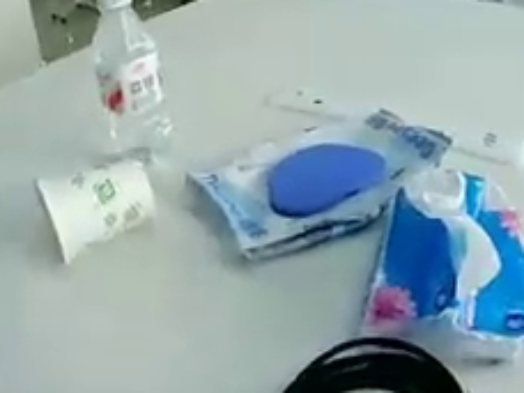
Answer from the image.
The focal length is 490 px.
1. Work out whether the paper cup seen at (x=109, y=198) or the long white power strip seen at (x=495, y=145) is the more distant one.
I'd go with the long white power strip.
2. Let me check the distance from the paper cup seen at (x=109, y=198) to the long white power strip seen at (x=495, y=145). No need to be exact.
Close to 14 inches.
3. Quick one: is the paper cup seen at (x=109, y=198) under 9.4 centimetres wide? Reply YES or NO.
YES
